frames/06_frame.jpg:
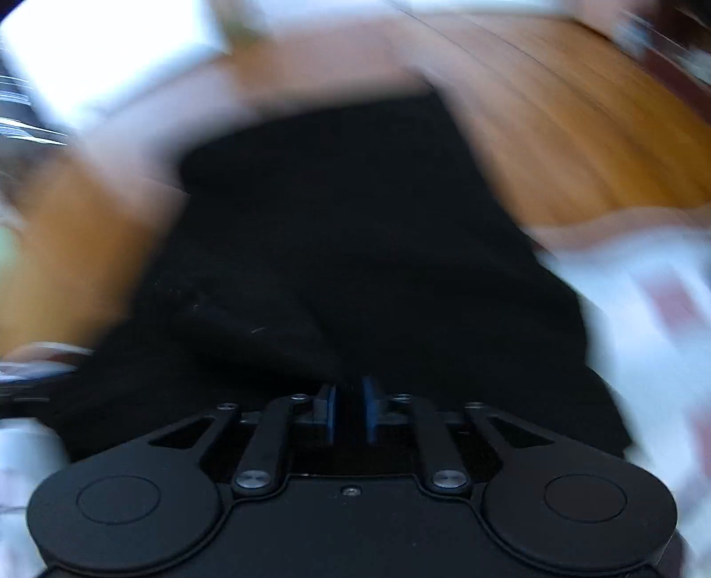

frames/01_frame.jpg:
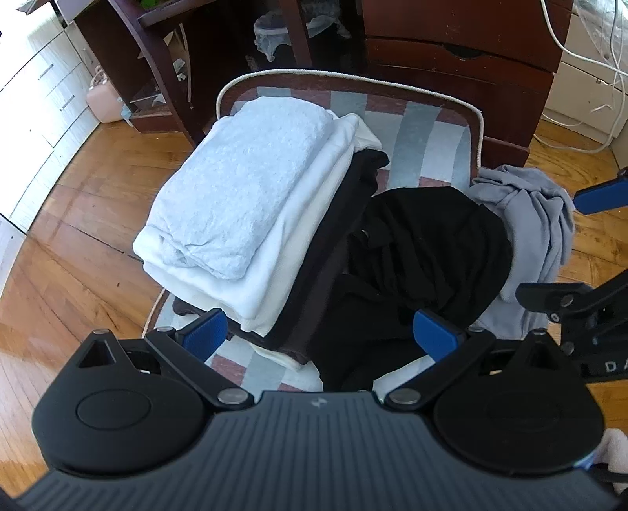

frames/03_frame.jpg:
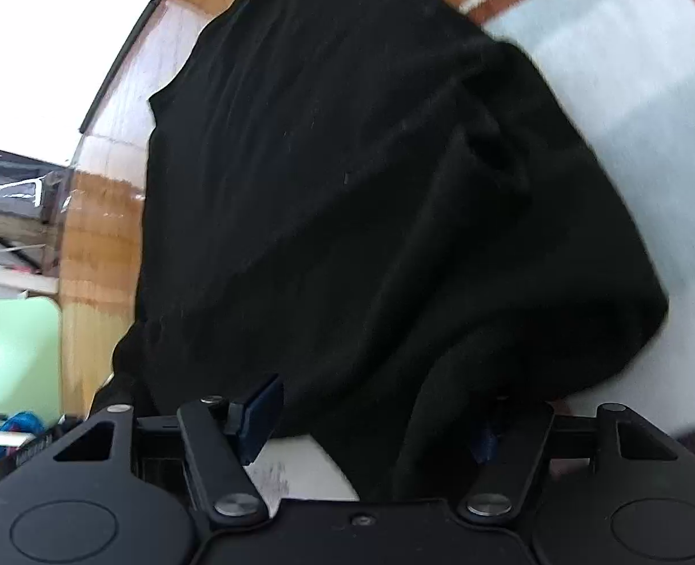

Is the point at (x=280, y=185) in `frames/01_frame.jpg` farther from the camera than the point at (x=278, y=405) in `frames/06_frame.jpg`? Yes.
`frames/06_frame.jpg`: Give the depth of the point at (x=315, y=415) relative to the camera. Around 0.093 m.
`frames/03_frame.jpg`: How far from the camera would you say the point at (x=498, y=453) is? Around 0.070 m.
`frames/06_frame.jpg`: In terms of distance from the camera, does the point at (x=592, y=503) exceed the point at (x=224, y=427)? No.
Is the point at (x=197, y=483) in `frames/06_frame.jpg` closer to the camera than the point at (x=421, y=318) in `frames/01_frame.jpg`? Yes.
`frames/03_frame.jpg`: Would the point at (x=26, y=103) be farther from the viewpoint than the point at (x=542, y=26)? Yes.
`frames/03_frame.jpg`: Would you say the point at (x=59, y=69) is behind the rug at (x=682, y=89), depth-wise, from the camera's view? Yes.
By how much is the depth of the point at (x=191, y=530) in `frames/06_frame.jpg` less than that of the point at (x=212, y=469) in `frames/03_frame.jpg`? 0.027 m.
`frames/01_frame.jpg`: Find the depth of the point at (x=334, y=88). Around 0.465 m.
